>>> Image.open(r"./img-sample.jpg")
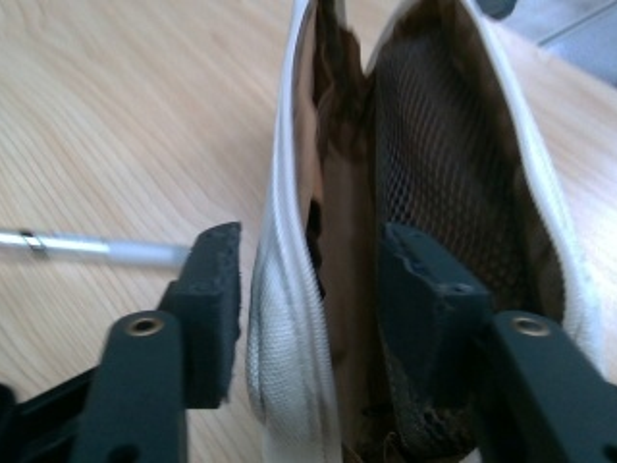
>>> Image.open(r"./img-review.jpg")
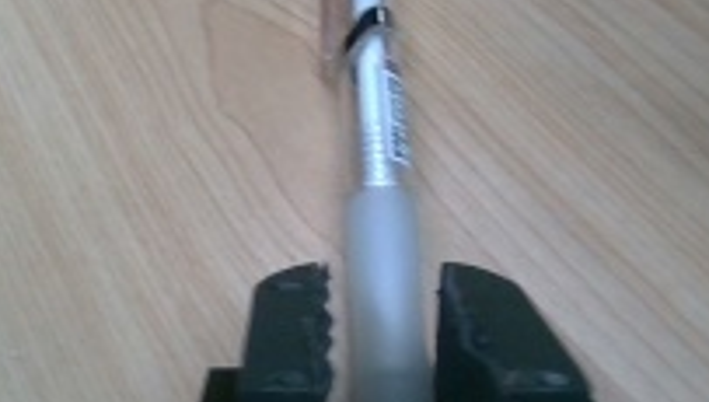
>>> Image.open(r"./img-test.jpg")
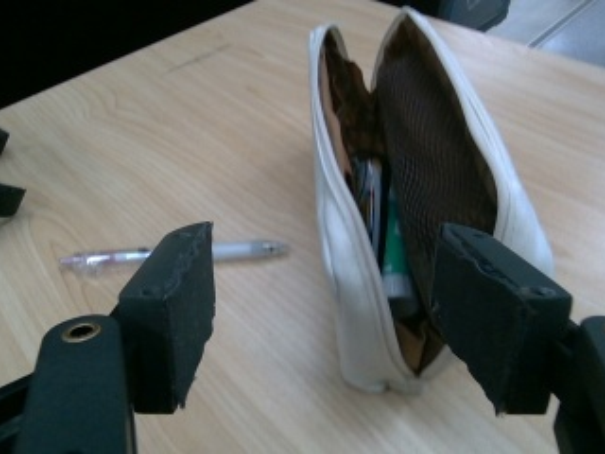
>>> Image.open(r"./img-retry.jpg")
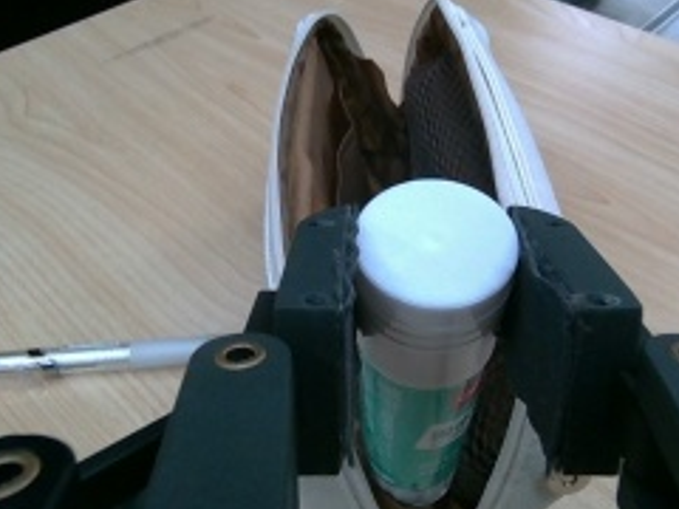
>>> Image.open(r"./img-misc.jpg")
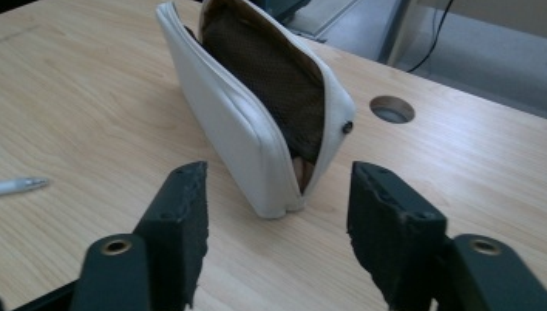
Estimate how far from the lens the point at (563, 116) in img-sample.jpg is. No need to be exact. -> Approx. 332 millimetres
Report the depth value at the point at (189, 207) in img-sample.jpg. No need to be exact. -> Approx. 224 millimetres
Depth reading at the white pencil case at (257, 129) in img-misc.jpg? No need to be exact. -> Approx. 210 millimetres
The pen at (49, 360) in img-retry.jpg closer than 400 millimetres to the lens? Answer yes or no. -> Yes
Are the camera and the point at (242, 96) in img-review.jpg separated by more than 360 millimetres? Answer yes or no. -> No
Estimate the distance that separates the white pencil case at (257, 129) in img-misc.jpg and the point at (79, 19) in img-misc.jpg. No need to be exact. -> Approx. 424 millimetres
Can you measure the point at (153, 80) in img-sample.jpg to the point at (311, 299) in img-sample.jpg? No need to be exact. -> Approx. 252 millimetres
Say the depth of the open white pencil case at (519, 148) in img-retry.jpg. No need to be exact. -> Approx. 174 millimetres
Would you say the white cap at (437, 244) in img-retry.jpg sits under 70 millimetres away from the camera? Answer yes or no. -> No
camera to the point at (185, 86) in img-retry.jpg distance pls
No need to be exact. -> Approx. 407 millimetres
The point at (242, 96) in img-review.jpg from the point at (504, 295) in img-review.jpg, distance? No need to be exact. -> Approx. 78 millimetres
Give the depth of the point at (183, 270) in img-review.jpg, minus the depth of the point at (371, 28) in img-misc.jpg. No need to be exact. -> -1805 millimetres
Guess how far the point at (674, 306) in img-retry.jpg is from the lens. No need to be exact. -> Approx. 265 millimetres
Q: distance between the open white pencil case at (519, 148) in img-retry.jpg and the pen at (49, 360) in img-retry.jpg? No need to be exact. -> Approx. 204 millimetres
